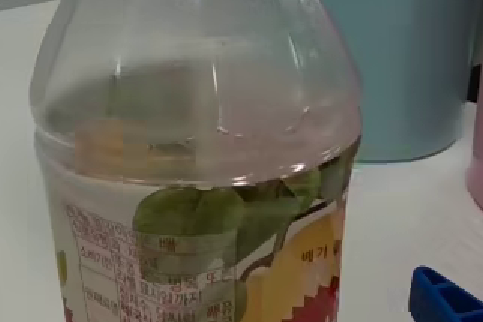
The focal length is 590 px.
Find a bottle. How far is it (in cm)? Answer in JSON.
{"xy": [195, 141], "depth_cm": 9.6}
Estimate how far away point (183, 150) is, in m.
0.096
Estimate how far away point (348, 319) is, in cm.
26.0
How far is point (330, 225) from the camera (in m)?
0.111
